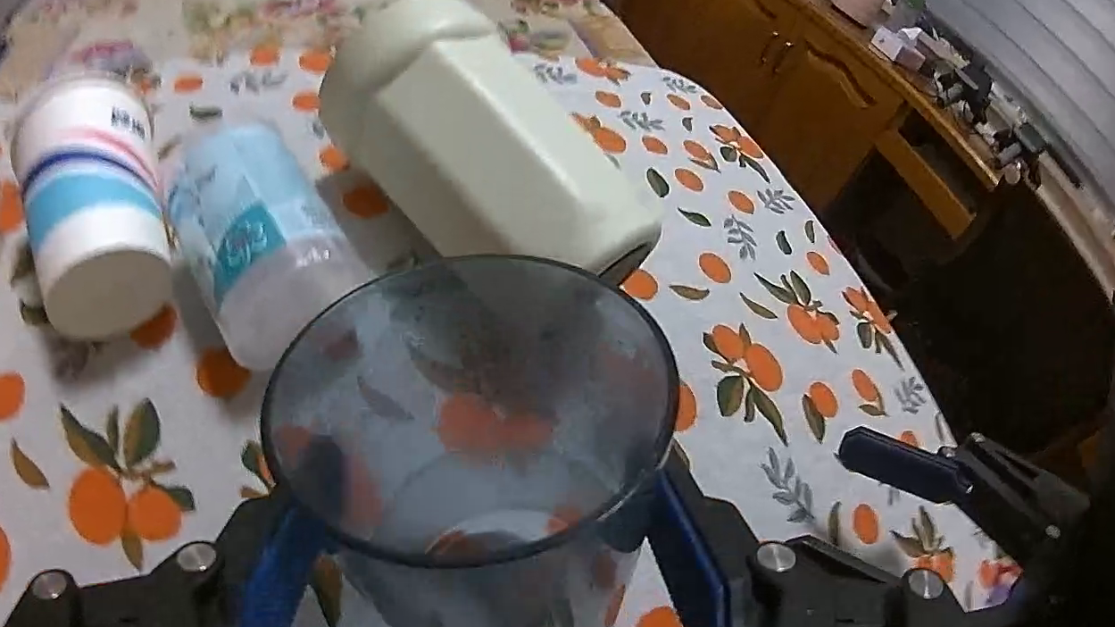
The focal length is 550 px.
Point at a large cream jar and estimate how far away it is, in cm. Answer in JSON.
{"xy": [486, 157], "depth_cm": 18.4}
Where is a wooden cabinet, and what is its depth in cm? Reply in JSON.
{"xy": [808, 68], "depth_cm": 118.9}
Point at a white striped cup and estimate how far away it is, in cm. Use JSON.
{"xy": [85, 211], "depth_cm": 14.2}
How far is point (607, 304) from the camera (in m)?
0.101
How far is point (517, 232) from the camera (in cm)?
18.0
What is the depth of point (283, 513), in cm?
8.5
